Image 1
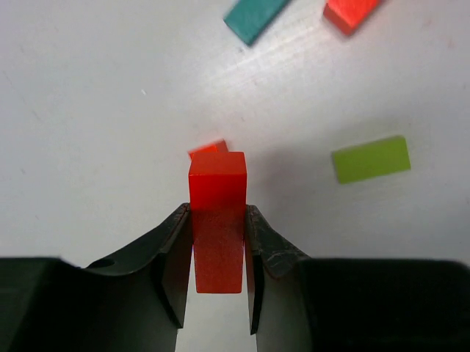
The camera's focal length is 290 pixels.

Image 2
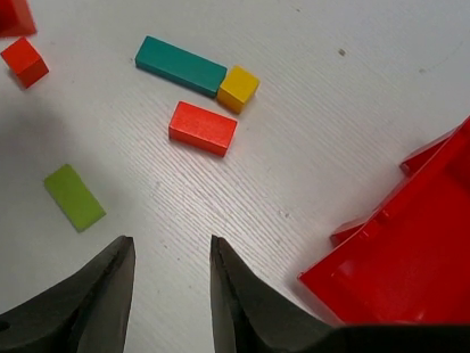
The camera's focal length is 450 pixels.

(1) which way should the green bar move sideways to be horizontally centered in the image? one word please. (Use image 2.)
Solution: right
